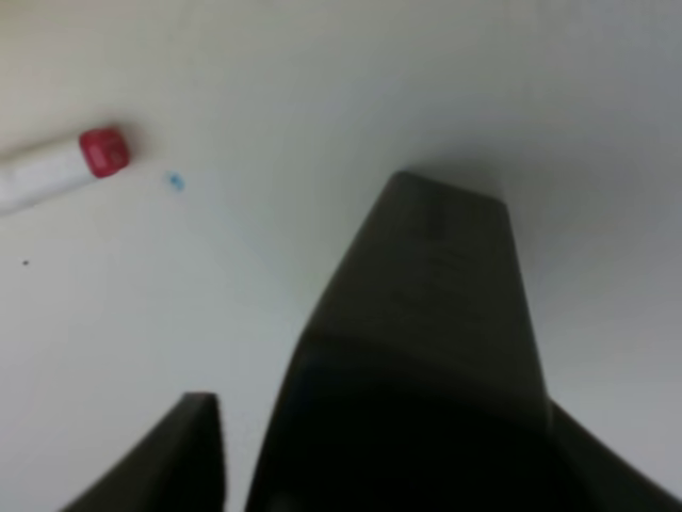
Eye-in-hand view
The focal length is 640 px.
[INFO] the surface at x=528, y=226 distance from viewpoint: 0.171 m
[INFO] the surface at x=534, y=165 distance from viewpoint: 0.166 m
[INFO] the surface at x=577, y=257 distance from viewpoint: 0.171 m
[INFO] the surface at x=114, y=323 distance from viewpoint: 0.206 m
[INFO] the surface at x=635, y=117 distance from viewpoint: 0.158 m
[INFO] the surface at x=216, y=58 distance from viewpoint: 0.173 m
